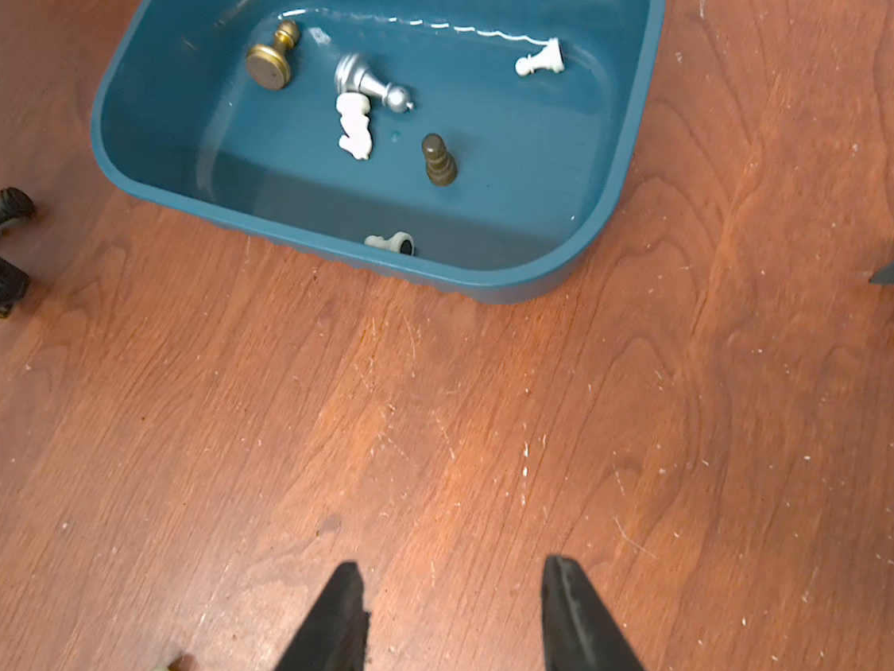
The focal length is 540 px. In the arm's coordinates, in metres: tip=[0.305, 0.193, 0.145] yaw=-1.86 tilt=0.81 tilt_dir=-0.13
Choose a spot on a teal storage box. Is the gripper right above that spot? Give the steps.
Teal storage box: pixel (655, 9)
Going straight down, the gripper lands at: (518, 536)
Offset right in the image ≈ 0.062 m
Offset up in the image ≈ 0.180 m
Image right, in the arm's axes = (cos(yaw), sin(yaw)) = (cos(-1.86), sin(-1.86)) = (-0.285, -0.958)
Image up, in the arm's axes = (-sin(yaw), cos(yaw)) = (0.958, -0.285)
Move = offset right * image right + offset up * image up = 0.062 * (-0.285, -0.958) + 0.180 * (0.958, -0.285) = (0.155, -0.111) m
New position = tip + move = (0.305, 0.193) + (0.155, -0.111) = (0.460, 0.082) m
Distance to move = sqrt(0.155^2 + (-0.111)^2) = 0.191 m
Lined up (within 0.02 m)? 0.191 >= 0.02, so no
